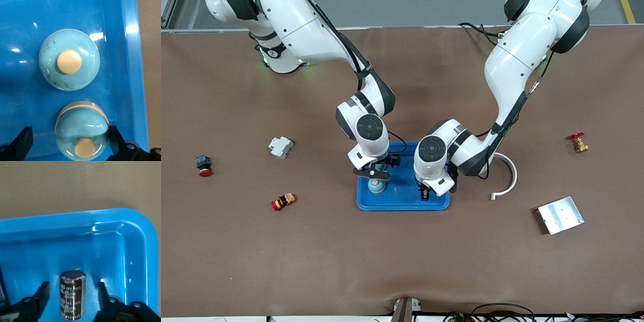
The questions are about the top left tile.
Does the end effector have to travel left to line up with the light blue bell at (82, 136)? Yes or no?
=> No.
